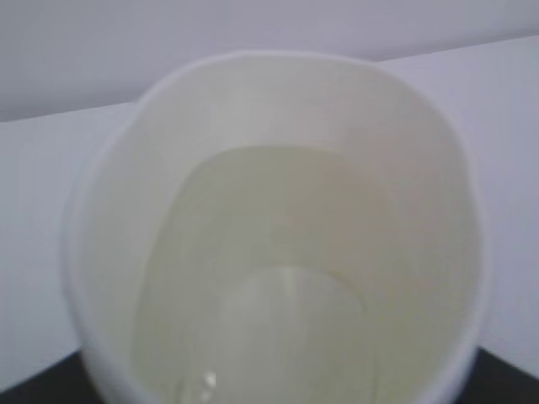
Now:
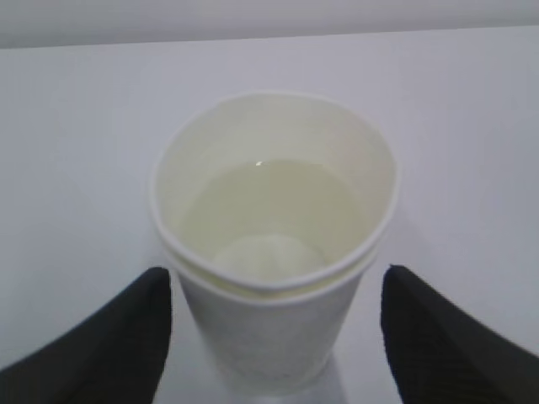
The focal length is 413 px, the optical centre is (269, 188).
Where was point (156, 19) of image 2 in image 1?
[4, 89]
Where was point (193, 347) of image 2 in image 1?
out of view
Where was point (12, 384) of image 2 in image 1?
on the gripper
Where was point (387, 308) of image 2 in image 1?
on the gripper
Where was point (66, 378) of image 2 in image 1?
on the gripper
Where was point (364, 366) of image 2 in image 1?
out of view
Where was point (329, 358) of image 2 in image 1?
out of view
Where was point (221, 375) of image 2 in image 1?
out of view
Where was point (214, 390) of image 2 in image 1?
out of view
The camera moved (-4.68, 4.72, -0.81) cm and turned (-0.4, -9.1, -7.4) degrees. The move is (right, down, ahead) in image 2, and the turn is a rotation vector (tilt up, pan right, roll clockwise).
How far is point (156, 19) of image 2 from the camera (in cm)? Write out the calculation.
In image 1: (4, 89)
Lens distortion: small
With the camera's turn undone = (4, 89) rotated by (0.4, 9.1, 7.4) degrees = (102, 67)
Parallax in x = 102 - 156 = -54 px
Pixels from centre = 102 - 269 = -167 px
Depth = (focal length × move right - pixels from centre × move ahead) / parallax = (413 × (-4.68) - (-167) × (-0.81)) / (-54) = (-1932.84 - 135.27) / (-54) = -2068.11 / (-54) = 38.3 cm
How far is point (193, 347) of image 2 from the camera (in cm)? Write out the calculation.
In image 1: out of view, so can't triangulate
Estimated depth ≈ 16.5 cm
